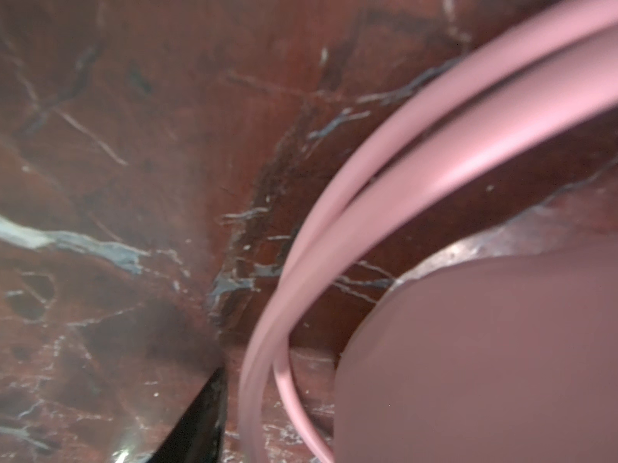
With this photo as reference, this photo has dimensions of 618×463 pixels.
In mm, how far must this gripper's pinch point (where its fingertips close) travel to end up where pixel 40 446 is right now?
141

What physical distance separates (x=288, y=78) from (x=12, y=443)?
0.678 feet

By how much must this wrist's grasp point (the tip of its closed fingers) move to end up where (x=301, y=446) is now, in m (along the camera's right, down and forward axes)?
(0.003, 0.042, 0.027)

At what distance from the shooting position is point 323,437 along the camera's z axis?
0.377 feet

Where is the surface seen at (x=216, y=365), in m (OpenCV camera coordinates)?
(-0.035, 0.046, 0.094)

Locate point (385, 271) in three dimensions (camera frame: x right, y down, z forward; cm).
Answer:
(2.2, 1.1, 7.6)

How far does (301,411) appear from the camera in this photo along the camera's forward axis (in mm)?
102

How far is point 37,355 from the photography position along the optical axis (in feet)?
0.299

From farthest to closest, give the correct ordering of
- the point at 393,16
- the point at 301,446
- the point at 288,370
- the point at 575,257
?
the point at 301,446 > the point at 288,370 > the point at 575,257 > the point at 393,16

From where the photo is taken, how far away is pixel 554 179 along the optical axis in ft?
0.212

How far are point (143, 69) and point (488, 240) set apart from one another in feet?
0.297

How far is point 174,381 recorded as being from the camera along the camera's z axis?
0.098 meters

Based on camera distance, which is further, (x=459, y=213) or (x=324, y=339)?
(x=324, y=339)

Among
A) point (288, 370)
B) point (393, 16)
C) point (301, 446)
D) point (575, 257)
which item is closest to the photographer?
point (393, 16)

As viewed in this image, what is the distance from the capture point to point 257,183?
0.207 feet

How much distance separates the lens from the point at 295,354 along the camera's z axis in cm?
9.2

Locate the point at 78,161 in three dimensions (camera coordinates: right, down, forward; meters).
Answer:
(-0.056, -0.016, 0.059)

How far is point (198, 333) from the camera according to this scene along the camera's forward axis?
0.087 m

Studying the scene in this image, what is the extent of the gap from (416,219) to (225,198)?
0.161ft

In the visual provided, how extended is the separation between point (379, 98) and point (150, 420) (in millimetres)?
146

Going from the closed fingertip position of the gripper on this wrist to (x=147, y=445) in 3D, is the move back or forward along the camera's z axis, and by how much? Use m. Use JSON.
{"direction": "forward", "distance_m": 0.027}

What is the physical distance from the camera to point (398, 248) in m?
0.073

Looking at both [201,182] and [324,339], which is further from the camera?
[324,339]

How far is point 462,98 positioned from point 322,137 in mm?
28

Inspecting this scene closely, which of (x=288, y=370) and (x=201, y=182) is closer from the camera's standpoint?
(x=201, y=182)

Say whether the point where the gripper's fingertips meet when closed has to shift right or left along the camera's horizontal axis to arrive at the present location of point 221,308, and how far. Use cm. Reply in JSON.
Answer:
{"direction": "left", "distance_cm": 2.1}

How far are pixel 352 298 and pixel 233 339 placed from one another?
4.3 centimetres
